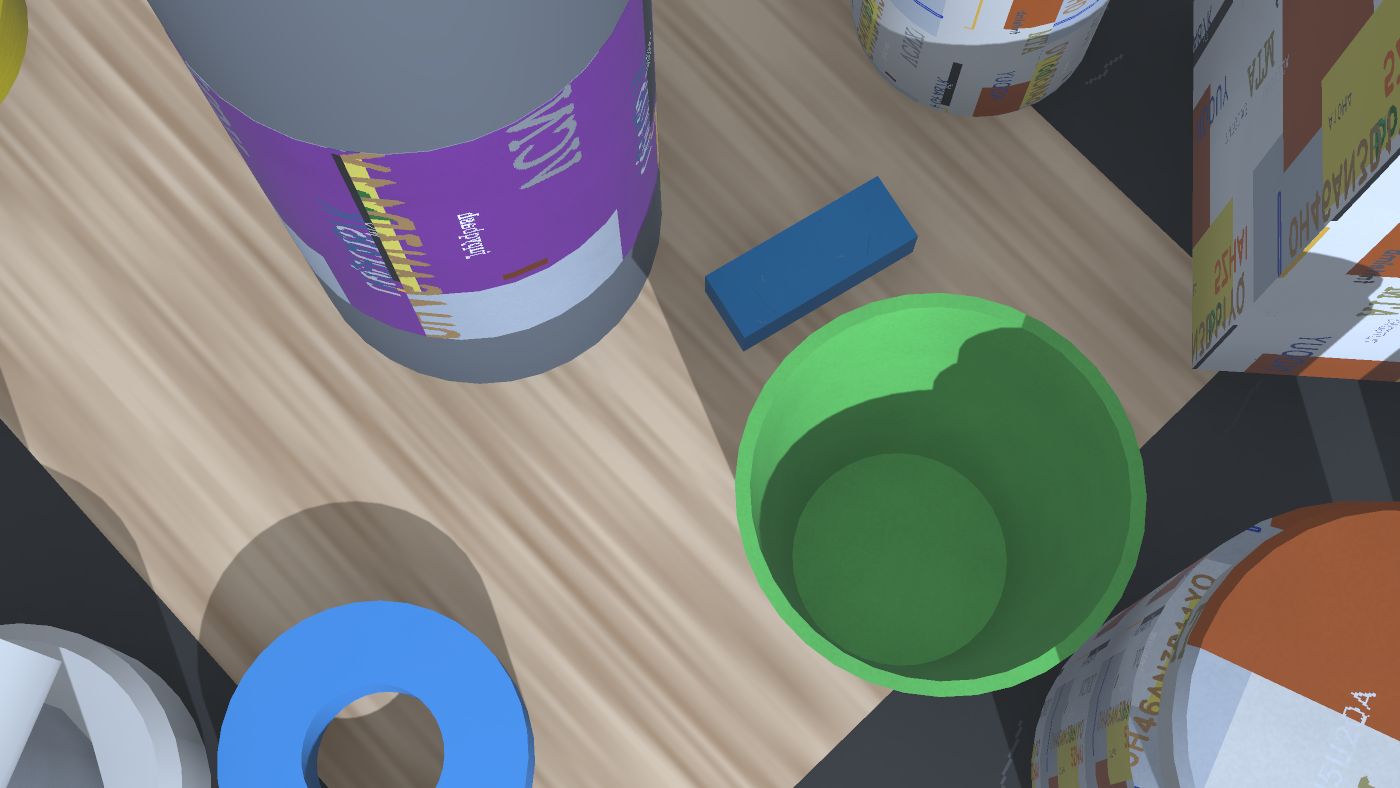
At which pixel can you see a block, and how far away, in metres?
(810, 263), 0.481 metres

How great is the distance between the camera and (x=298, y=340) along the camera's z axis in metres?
0.489

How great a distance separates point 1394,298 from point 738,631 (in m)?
0.165

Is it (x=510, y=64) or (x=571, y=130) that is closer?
(x=510, y=64)

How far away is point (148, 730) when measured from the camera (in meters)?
0.431

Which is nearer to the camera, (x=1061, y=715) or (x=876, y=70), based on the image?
(x=1061, y=715)

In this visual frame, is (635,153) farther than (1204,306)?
No

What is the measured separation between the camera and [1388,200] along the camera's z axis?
36.8 cm

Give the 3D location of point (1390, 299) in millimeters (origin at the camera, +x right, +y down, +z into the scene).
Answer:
(147, -20, 424)

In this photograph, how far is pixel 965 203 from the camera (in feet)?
1.633

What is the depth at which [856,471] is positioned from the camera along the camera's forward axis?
47.7cm

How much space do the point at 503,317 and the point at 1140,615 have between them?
0.150 m

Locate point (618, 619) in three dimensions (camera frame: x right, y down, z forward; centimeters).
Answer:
(-1.9, 5.3, 47.2)

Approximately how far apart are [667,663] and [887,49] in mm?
157

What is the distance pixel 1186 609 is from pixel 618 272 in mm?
160

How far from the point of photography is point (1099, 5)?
457 mm

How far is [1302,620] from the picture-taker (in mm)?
340

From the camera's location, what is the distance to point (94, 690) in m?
0.433
